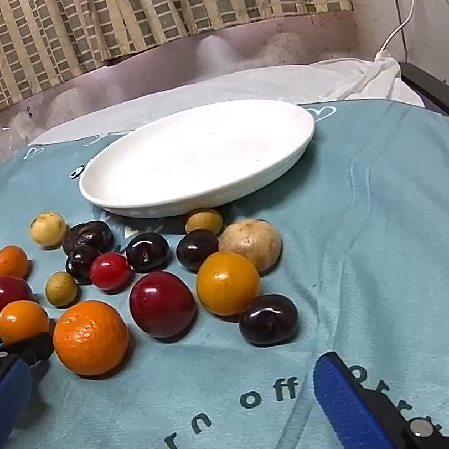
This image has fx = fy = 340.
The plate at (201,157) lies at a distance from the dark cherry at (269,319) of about 25.5 cm.
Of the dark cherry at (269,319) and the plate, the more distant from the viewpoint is the plate.
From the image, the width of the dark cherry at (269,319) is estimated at 3.1 cm.
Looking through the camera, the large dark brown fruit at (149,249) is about 25.1 cm away.
